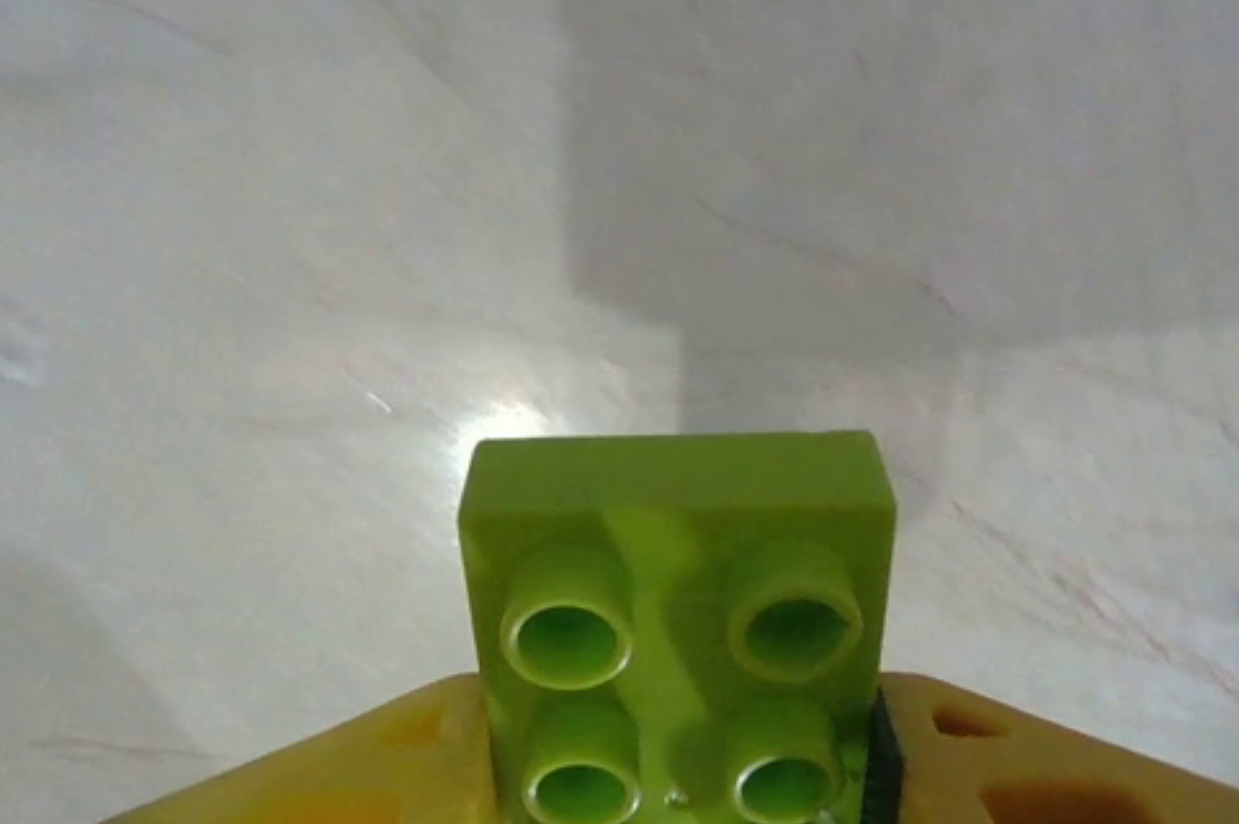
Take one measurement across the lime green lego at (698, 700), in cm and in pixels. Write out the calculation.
Real span ≈ 3.1 cm
Edge pixels: (488, 700), (869, 700)
Apparent span = 869 - 488 = 381 px
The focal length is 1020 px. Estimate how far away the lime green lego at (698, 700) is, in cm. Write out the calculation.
Distance = focal length * real span / apparent span = 1020 * 3.1 / 381 = 8.3 cm
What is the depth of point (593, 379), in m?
0.130
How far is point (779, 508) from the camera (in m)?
0.074
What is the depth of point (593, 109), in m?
0.116
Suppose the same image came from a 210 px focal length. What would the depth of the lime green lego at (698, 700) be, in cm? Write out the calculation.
Distance = focal length * real span / apparent span = 210 * 3.1 / 381 = 1.7 cm
